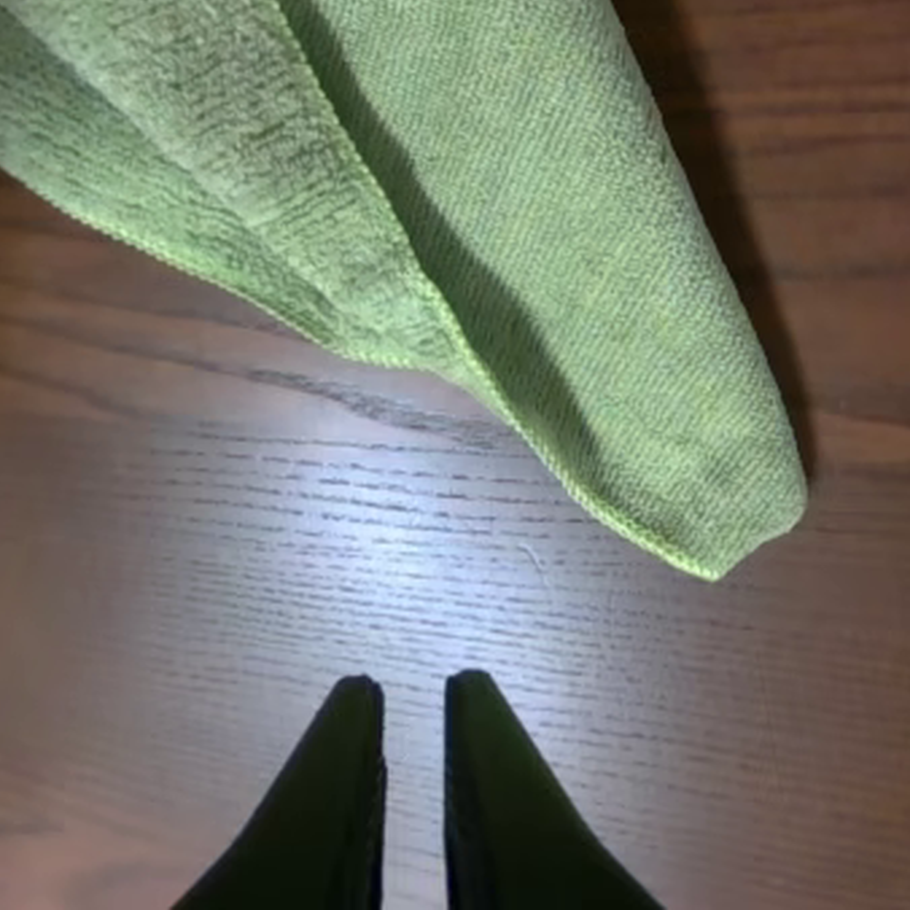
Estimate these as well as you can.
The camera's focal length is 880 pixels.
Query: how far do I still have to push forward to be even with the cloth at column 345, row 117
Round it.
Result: Approximately 5 inches.
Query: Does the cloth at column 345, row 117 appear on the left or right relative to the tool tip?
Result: Left.
